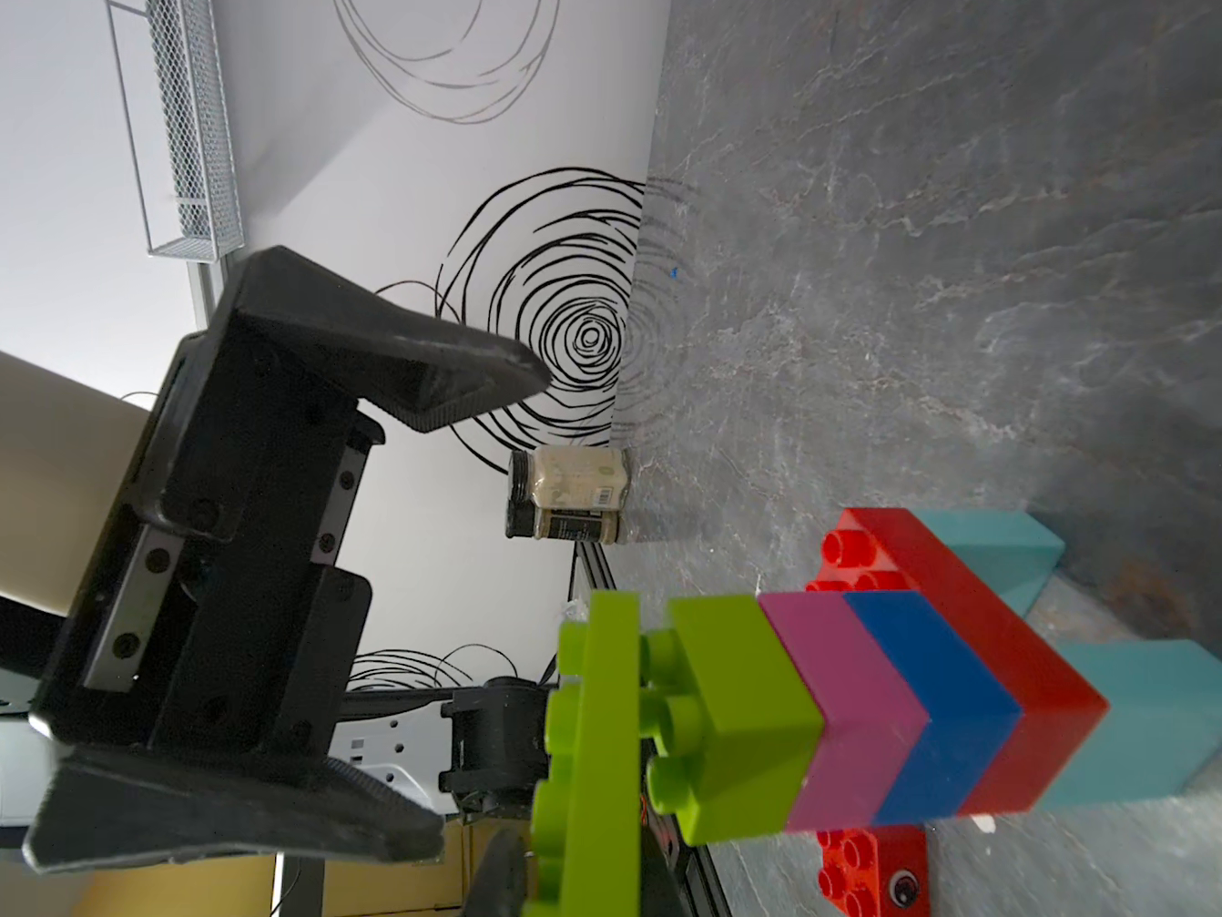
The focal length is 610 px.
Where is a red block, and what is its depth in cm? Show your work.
Location: (872, 861)
Edges: (820, 889), (927, 882)
Size in the image = √((927 − 820)² + (889 − 882)²) = 107 px
Physical size ≈ 3.5 cm
Distance = focal length × physical size / size in the image = 610 × 3.5 / 107 = 20.0 cm
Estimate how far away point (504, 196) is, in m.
0.584
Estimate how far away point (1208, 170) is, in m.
0.132
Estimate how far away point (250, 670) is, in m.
0.167
